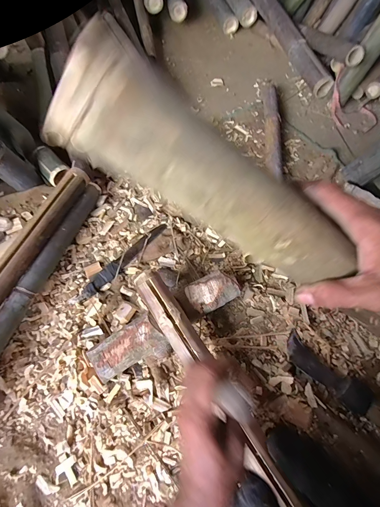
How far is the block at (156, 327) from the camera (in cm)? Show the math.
Edges: (94, 367), (185, 311)
Actual span ≈ 22.1 cm
Apparent span = √((185 - 94)² + (367 - 311)²) = 107 px
Focal length ≈ 280 px
Depth = focal length · actual span / apparent span = 280 · 22.1 / 107 = 57.8 cm
